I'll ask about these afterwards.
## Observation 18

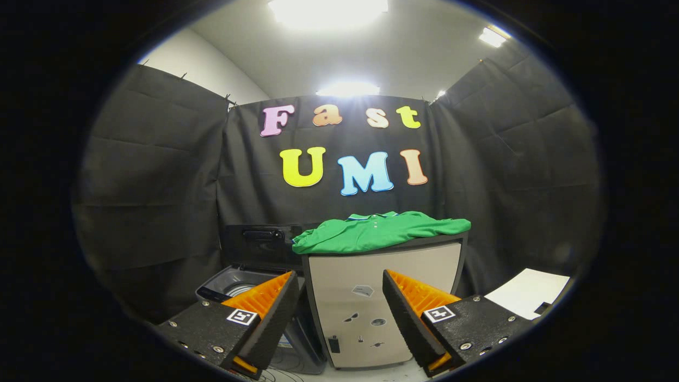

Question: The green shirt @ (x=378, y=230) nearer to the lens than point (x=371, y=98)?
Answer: yes

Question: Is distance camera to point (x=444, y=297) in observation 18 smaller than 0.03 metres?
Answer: no

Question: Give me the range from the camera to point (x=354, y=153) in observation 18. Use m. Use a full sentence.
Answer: In camera coordinates, point (x=354, y=153) in observation 18 has a depth of 1.217 metres.

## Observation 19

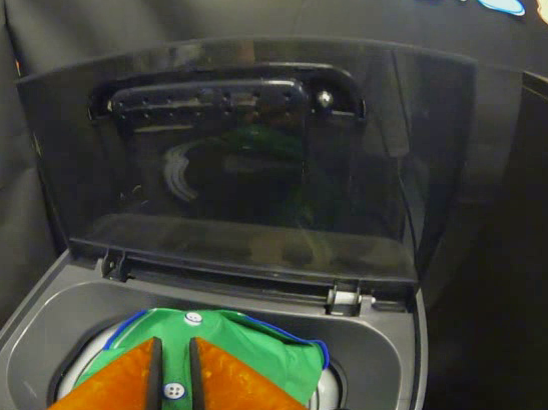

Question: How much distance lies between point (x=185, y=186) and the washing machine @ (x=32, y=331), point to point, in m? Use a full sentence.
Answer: Point (x=185, y=186) and the washing machine @ (x=32, y=331) sit about 0.223 metres from each other.

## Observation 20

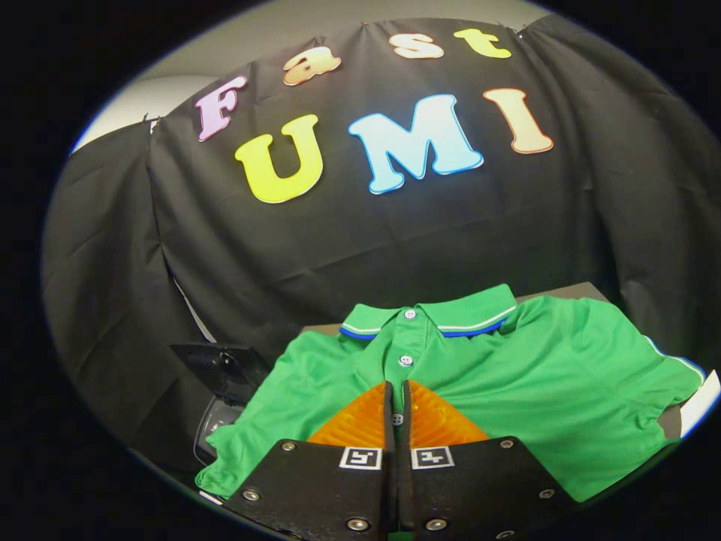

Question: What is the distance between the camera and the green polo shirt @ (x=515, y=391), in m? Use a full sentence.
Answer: The depth of the green polo shirt @ (x=515, y=391) is 0.114 metres.

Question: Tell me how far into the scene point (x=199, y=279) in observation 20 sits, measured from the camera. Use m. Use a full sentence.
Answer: As far as I can tell, point (x=199, y=279) in observation 20 is 0.835 metres from the camera.

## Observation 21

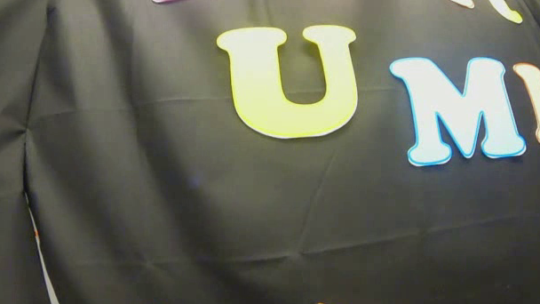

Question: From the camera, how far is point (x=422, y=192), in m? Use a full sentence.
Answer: Point (x=422, y=192) appears at a camera distance of 0.599 metres.

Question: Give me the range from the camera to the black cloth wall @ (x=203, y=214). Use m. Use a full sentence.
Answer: The black cloth wall @ (x=203, y=214) sits 0.564 metres from the camera.

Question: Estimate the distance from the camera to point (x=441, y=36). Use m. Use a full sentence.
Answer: The z-distance from the camera to point (x=441, y=36) is 0.637 metres.

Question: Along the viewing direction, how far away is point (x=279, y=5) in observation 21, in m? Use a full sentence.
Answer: The z-distance from the camera to point (x=279, y=5) in observation 21 is 0.671 metres.

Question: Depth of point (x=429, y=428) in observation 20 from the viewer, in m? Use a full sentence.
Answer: The z-distance from the camera to point (x=429, y=428) in observation 20 is 0.082 metres.

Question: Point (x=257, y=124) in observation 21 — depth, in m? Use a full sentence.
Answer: The camera sees point (x=257, y=124) in observation 21 at a depth of 0.615 metres.

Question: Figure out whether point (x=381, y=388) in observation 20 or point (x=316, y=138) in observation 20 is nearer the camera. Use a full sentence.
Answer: Checking point (x=316, y=138) in observation 20 against point (x=381, y=388) in observation 20, the one with less depth is point (x=381, y=388) in observation 20.

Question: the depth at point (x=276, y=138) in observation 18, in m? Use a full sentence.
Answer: The camera is separated from point (x=276, y=138) in observation 18 by 1.226 metres.

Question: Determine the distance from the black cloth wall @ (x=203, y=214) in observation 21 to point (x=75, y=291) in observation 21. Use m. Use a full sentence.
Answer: Measured point to point, the black cloth wall @ (x=203, y=214) in observation 21 and point (x=75, y=291) in observation 21 are 0.369 metres apart.

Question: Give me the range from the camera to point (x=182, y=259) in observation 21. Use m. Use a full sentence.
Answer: Point (x=182, y=259) in observation 21 has a depth from the camera of 0.547 metres.

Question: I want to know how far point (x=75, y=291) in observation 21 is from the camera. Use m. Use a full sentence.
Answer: In camera coordinates, point (x=75, y=291) in observation 21 has a depth of 0.465 metres.

